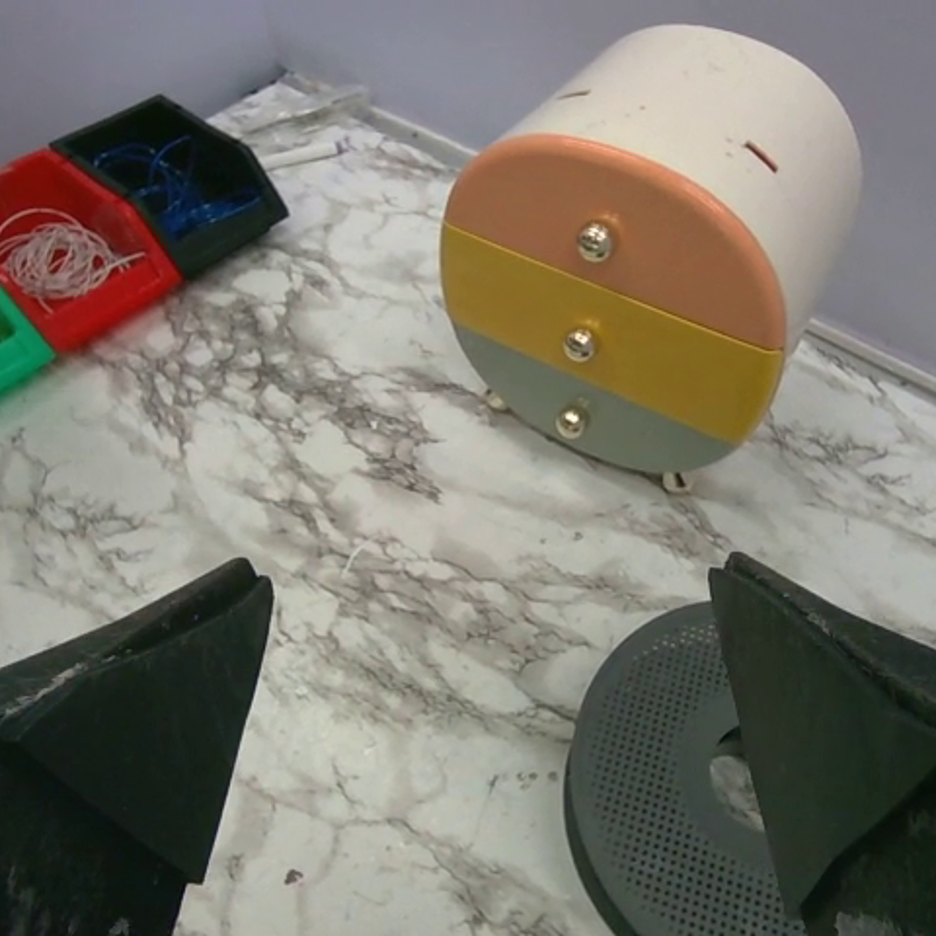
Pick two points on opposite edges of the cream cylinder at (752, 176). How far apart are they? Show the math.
Actual size ≈ 19.0 cm
Endpoints: (596, 59), (843, 244)
Size in pixels = √((843 − 596)² + (244 − 59)²) = 309 px
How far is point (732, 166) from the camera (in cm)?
39.4
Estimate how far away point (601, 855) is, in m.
0.37
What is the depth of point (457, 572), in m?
0.53
